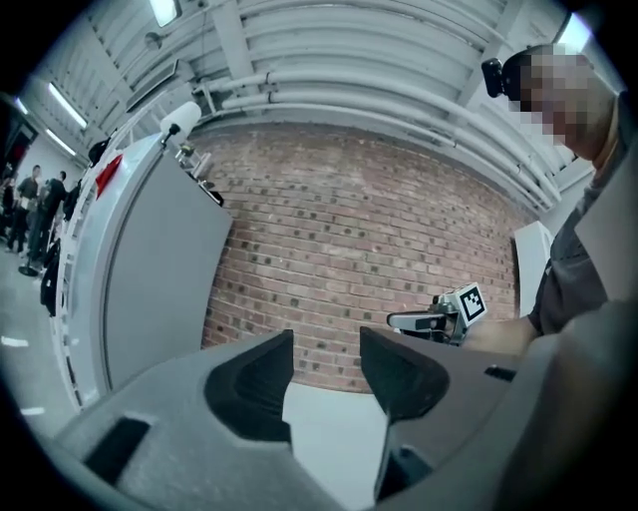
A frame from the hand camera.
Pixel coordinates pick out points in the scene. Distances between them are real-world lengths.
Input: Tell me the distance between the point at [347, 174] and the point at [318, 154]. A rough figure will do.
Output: roughly 27cm
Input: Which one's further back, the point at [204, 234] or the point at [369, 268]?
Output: the point at [369, 268]
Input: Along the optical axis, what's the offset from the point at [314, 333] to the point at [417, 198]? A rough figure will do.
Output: roughly 18cm
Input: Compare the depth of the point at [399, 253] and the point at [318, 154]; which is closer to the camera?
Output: the point at [399, 253]
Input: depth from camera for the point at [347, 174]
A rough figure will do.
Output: roughly 90cm
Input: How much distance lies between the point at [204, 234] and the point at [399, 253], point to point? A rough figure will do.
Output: roughly 96cm
